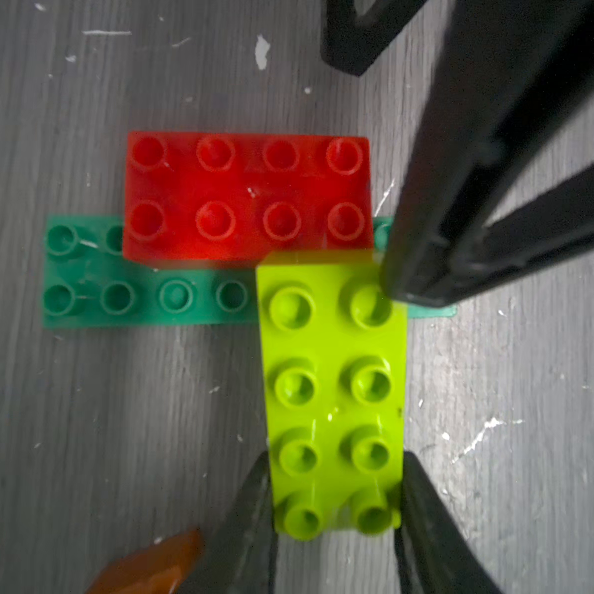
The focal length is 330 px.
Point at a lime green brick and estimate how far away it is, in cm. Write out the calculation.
Pixel: (331, 321)
Endpoints: (264, 398), (404, 388)
Apparent span = sqrt((404 - 264)^2 + (398 - 388)^2) = 140 px
True span: about 3.1 cm
Depth = focal length * true span / apparent span = 330 * 3.1 / 140 = 7.3 cm
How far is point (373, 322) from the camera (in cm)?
7.0
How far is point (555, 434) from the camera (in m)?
0.13
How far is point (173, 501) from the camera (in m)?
0.11
